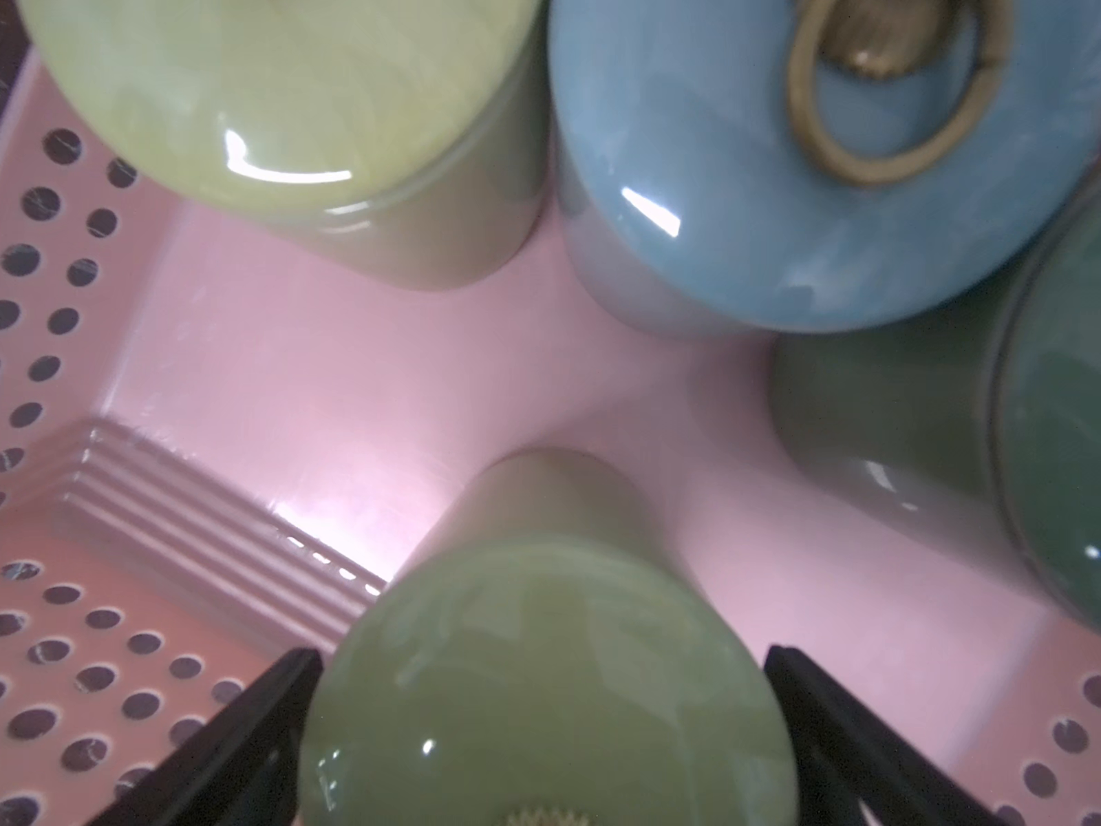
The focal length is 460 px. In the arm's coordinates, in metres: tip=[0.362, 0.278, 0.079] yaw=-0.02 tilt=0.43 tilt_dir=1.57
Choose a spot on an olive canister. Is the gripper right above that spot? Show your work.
Olive canister: at (1008, 422)
Where the gripper would land: (543, 671)
Offset right in the picture ≈ 0.069 m
Offset up in the picture ≈ 0.049 m
Picture right, in the arm's axes = (cos(yaw), sin(yaw)) = (cos(-0.02), sin(-0.02)) = (1.000, -0.020)
Picture up, in the arm's axes = (-sin(yaw), cos(yaw)) = (0.020, 1.000)
Move = offset right × picture right + offset up × picture up = 0.069 × (1.000, -0.020) + 0.049 × (0.020, 1.000) = (0.070, 0.048) m
Target = tip + move = (0.362, 0.278) + (0.070, 0.048) = (0.432, 0.326) m
Distance to move = √(0.070² + 0.048²) = 0.085 m
Lined up (within 0.02 m)? 0.085 ≥ 0.02, so no
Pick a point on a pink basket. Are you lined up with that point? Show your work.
Pink basket: at (219, 411)
Where the gripper would land: (543, 671)
Offset right in the picture ≈ -0.112 m
Offset up in the picture ≈ 0.047 m
Picture right, in the arm's axes = (cos(yaw), sin(yaw)) = (cos(-0.02), sin(-0.02)) = (1.000, -0.020)
Picture up, in the arm's axes = (-sin(yaw), cos(yaw)) = (0.020, 1.000)
Move = offset right × picture right + offset up × picture up = -0.112 × (1.000, -0.020) + 0.047 × (0.020, 1.000) = (-0.111, 0.049) m
Target = tip + move = (0.362, 0.278) + (-0.111, 0.049) = (0.251, 0.327) m
Distance to move = √((-0.111)² + 0.049²) = 0.121 m
Lined up (within 0.02 m)? 0.121 ≥ 0.02, so no
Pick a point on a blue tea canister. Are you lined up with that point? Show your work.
Blue tea canister: at (815, 159)
Where the gripper would land: (543, 671)
Offset right in the picture ≈ 0.033 m
Offset up in the picture ≈ 0.081 m
Picture right, in the arm's axes = (cos(yaw), sin(yaw)) = (cos(-0.02), sin(-0.02)) = (1.000, -0.020)
Picture up, in the arm's axes = (-sin(yaw), cos(yaw)) = (0.020, 1.000)
Move = offset right × picture right + offset up × picture up = 0.033 × (1.000, -0.020) + 0.081 × (0.020, 1.000) = (0.035, 0.080) m
Target = tip + move = (0.362, 0.278) + (0.035, 0.080) = (0.397, 0.358) m
Distance to move = √(0.035² + 0.080²) = 0.087 m
Lined up (within 0.02 m)? 0.087 ≥ 0.02, so no
